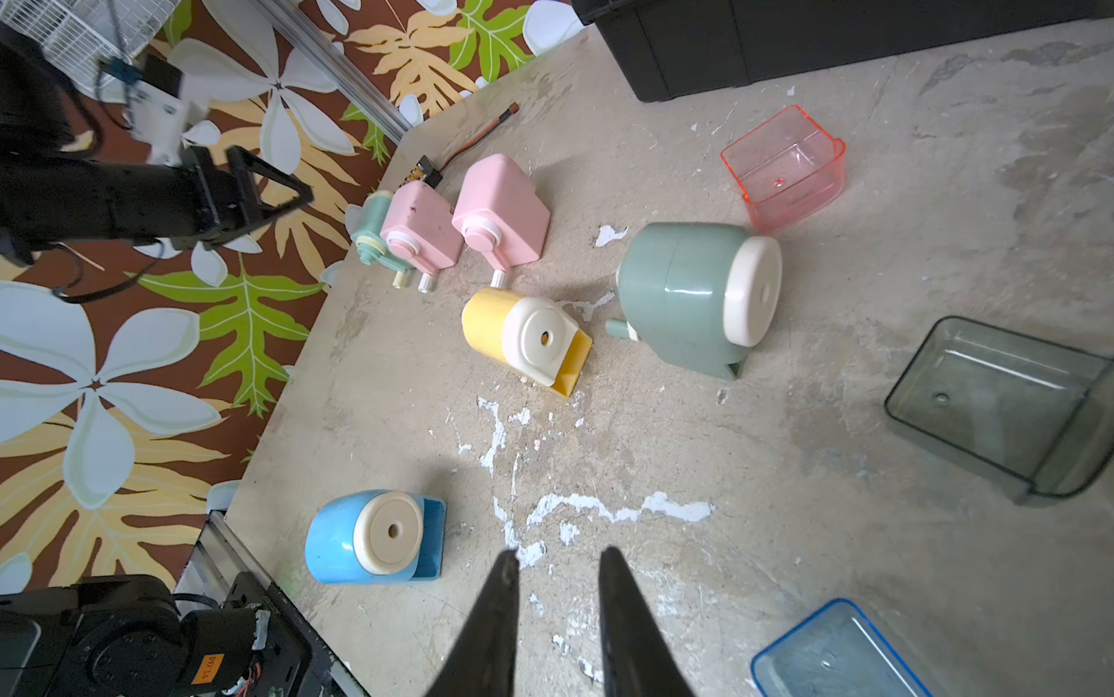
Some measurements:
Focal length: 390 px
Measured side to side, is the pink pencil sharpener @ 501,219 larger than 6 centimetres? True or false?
True.

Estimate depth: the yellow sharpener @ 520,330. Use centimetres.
23.7 centimetres, roughly.

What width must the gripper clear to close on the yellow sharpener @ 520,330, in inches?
Maybe 1.8 inches.

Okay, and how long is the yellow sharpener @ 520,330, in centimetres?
Roughly 9.7 centimetres.

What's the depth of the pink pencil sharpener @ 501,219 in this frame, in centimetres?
The camera is 33.8 centimetres from the pink pencil sharpener @ 501,219.

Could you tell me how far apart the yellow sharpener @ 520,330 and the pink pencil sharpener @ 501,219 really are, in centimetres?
My estimate is 14.0 centimetres.

